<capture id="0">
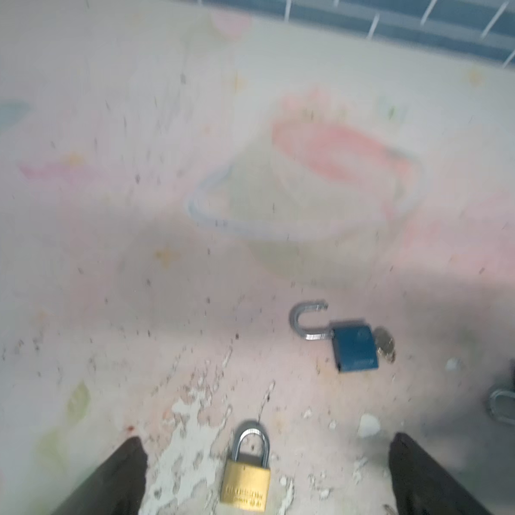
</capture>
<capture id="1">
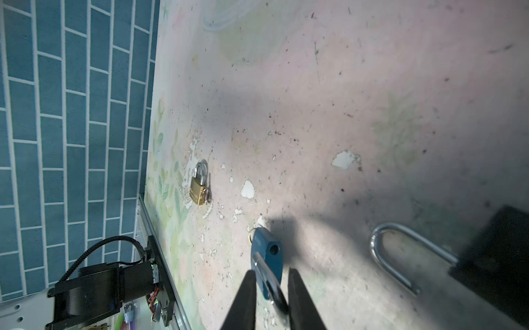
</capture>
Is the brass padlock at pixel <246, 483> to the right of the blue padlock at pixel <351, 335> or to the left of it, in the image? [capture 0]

left

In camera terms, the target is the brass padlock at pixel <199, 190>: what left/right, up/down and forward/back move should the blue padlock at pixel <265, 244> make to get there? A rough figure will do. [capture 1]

4 in to the left, 1 in up, 5 in forward

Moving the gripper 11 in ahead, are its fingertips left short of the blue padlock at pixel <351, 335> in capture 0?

no

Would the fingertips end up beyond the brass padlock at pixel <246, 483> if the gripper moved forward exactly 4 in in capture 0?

yes

